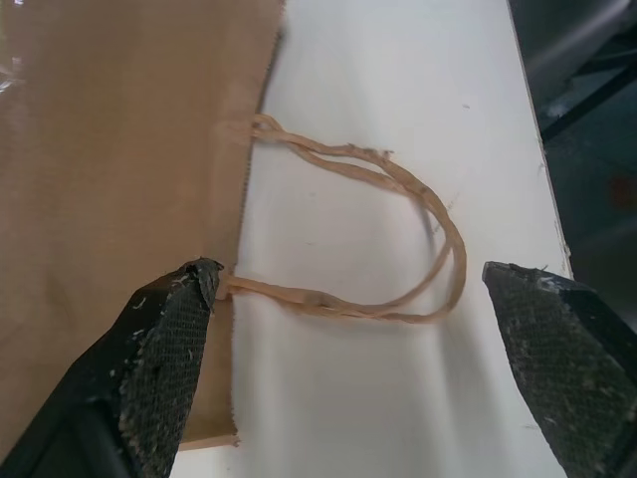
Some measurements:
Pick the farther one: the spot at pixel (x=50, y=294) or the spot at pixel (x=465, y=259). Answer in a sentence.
Depth comparison of the spot at pixel (x=50, y=294) and the spot at pixel (x=465, y=259): the farther is the spot at pixel (x=465, y=259).
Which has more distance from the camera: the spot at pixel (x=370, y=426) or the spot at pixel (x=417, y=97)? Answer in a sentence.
As for the spot at pixel (x=417, y=97) and the spot at pixel (x=370, y=426), the farther away is the spot at pixel (x=417, y=97).
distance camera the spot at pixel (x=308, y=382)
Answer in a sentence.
As far as I can tell, the spot at pixel (x=308, y=382) is 14.2cm from the camera.
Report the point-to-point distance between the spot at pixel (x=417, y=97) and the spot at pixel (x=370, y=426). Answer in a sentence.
The estimated distance from the spot at pixel (x=370, y=426) to the spot at pixel (x=417, y=97) is 13.2cm.
